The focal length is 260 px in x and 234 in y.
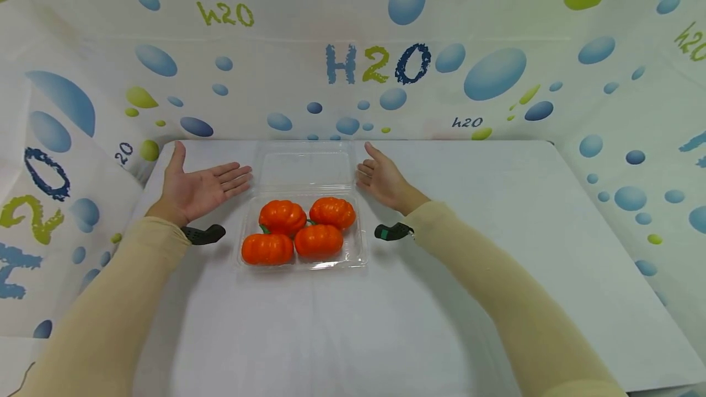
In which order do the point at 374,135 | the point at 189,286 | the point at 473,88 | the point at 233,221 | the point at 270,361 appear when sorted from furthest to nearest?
1. the point at 374,135
2. the point at 473,88
3. the point at 233,221
4. the point at 189,286
5. the point at 270,361

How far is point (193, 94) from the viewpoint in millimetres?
526

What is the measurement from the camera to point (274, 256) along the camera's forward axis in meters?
0.411

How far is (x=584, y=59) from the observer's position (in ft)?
1.887

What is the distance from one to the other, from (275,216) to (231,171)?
0.498ft

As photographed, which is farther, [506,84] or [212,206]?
[506,84]

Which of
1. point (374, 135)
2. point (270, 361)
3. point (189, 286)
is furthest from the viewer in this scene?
point (374, 135)

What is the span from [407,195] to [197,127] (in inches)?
20.00

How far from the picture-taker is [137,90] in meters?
0.534

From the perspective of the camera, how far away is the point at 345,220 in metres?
0.473

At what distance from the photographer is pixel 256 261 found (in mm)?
407

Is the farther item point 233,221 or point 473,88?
point 473,88

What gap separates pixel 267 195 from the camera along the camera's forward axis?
0.568 m

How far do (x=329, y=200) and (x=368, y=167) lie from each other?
14.1 cm

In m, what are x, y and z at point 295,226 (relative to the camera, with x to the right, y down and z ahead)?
(-0.114, 0.056, 0.463)

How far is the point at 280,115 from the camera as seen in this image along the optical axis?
59.8cm

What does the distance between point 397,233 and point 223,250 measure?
31.4 cm

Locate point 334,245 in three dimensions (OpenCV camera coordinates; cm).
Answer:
(-4.3, 8.9, 44.0)

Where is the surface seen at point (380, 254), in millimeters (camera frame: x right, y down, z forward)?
(38, 121, 510)

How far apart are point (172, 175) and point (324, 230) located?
10.03 inches

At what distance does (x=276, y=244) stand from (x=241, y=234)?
85 mm

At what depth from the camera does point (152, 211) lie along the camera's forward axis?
392 mm

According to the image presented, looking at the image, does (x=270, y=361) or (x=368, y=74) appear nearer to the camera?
(x=270, y=361)
